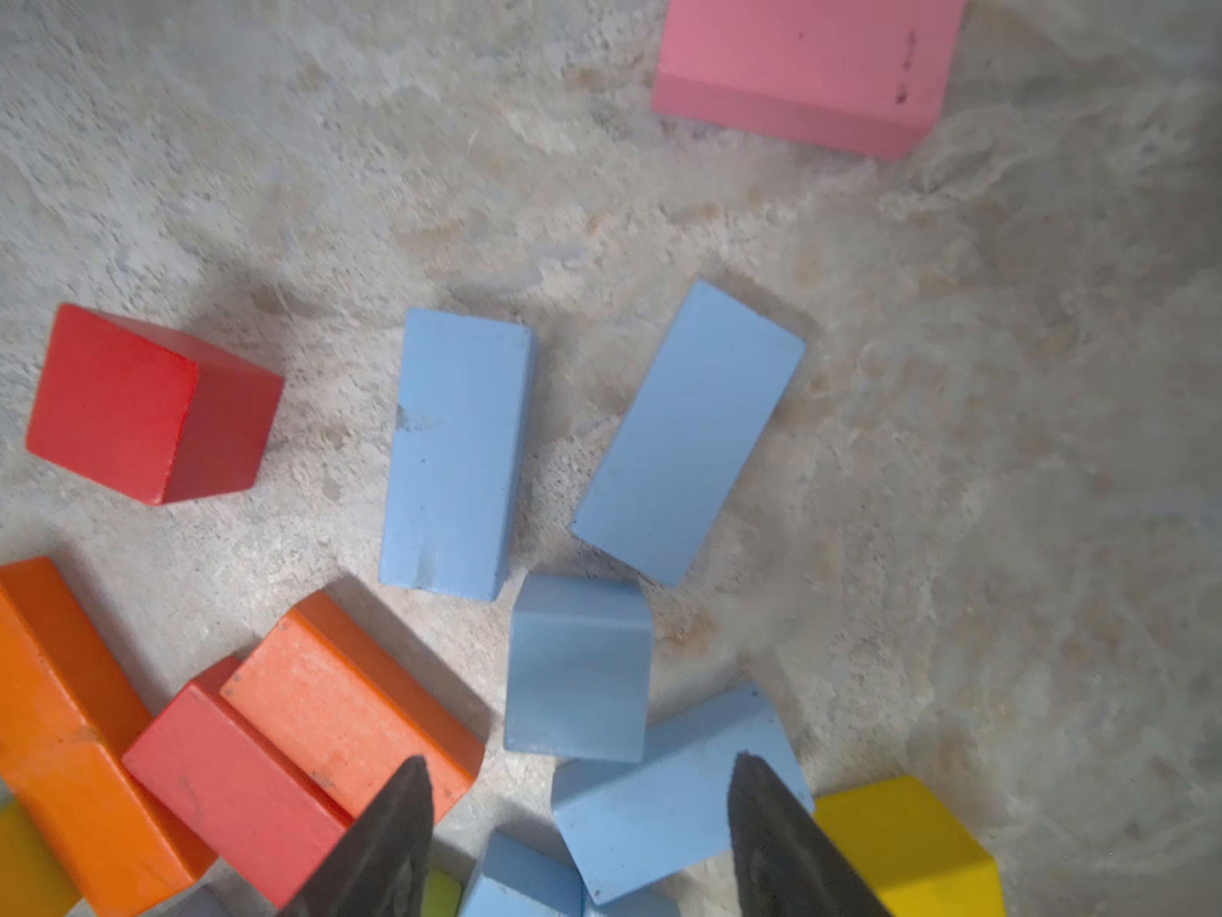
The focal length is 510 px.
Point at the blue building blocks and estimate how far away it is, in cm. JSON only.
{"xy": [457, 452], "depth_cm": 12.2}
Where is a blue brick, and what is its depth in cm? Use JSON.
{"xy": [663, 801], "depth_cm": 12.9}
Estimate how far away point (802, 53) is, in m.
0.111
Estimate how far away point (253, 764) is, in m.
0.130
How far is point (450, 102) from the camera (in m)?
0.129
